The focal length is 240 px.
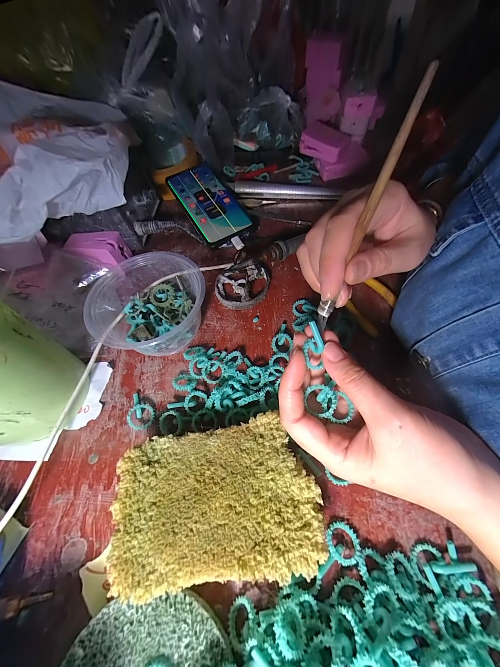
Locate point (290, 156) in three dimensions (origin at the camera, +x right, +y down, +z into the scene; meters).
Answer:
(0.076, -0.334, 0.458)

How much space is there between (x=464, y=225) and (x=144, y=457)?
0.953 ft

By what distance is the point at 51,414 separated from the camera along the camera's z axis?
21.7 centimetres

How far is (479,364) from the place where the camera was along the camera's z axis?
0.158 meters

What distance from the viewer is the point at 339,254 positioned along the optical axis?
151 millimetres

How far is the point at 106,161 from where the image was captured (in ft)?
0.780

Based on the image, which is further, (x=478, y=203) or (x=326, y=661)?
(x=478, y=203)

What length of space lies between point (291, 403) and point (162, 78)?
0.543 m

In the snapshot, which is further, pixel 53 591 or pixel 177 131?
pixel 177 131

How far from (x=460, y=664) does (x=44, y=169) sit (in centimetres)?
46.2

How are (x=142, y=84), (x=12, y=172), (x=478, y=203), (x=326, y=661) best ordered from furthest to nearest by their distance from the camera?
1. (x=142, y=84)
2. (x=12, y=172)
3. (x=478, y=203)
4. (x=326, y=661)

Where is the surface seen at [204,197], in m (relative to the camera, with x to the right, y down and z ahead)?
(-0.069, -0.205, 0.366)

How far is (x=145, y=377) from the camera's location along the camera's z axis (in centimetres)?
26.0

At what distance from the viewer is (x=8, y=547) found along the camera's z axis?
7.66 inches

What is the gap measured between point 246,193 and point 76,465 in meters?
0.419

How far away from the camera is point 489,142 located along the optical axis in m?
0.186

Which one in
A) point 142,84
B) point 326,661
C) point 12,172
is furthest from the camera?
point 142,84

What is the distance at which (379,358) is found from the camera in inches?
9.69

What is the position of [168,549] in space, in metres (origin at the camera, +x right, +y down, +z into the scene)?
(-0.051, 0.136, 0.153)

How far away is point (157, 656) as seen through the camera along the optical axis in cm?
14.3

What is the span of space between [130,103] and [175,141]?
0.073 m

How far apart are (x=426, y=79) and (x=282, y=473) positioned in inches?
9.75

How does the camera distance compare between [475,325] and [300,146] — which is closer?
[475,325]
